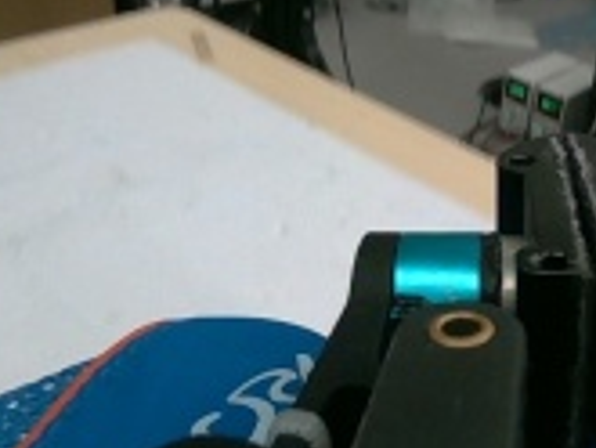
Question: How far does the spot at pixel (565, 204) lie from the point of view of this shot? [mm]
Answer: ~97 mm

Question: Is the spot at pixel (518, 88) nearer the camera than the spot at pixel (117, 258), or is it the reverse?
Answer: the spot at pixel (117, 258)

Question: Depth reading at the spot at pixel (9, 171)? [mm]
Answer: ~510 mm

